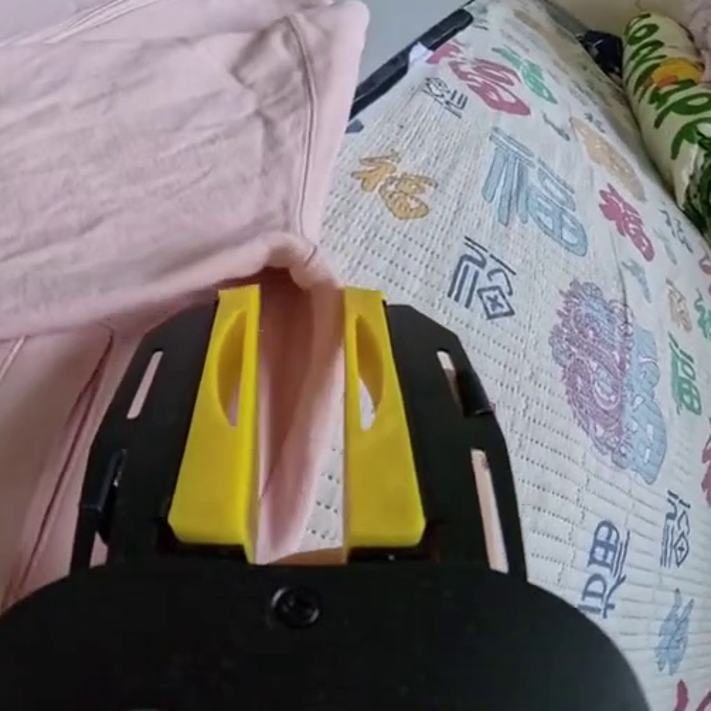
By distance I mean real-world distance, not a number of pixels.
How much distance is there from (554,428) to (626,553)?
19.7cm

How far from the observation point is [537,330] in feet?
1.465

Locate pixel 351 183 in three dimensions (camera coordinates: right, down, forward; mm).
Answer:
(-1, -183, 406)

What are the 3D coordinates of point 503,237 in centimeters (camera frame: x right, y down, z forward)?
(19.3, -14.7, 48.8)

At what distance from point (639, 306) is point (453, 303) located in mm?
441

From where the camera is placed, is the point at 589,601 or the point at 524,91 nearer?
the point at 589,601

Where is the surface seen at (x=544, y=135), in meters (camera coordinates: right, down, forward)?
(0.405, -0.440, 0.712)

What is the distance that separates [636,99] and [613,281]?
1.384 meters

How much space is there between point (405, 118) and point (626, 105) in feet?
5.572

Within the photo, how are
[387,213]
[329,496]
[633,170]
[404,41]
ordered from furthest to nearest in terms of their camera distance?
[633,170], [404,41], [387,213], [329,496]

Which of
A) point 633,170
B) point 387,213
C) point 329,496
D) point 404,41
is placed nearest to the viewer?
point 329,496

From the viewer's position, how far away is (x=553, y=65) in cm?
108.8

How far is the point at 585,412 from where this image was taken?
0.437m

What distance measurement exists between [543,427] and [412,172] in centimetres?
32.8

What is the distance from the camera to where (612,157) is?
89.1 centimetres

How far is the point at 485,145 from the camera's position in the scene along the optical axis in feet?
1.867

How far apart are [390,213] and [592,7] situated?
2763mm

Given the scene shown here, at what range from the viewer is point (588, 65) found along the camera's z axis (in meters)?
1.435

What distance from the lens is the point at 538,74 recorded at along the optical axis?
0.939m

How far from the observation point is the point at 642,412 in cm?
50.0

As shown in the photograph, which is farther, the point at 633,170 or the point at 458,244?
the point at 633,170

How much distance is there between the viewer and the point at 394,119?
0.491 meters

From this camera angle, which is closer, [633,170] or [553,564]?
[553,564]
